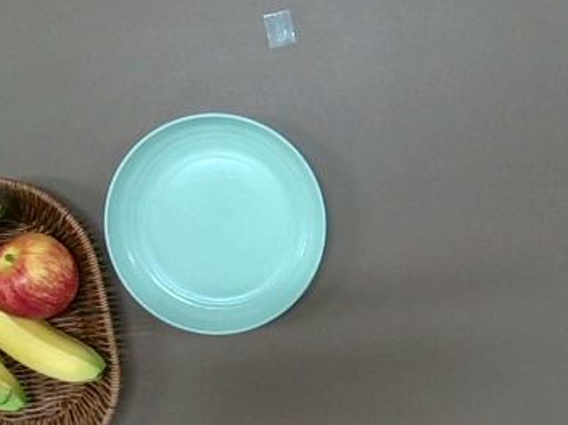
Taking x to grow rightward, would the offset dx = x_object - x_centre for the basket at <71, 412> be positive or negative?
negative
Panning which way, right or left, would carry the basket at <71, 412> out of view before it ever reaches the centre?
right
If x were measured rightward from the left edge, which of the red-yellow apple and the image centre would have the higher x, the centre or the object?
the centre
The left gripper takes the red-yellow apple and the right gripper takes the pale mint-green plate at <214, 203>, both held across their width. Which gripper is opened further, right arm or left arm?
right arm
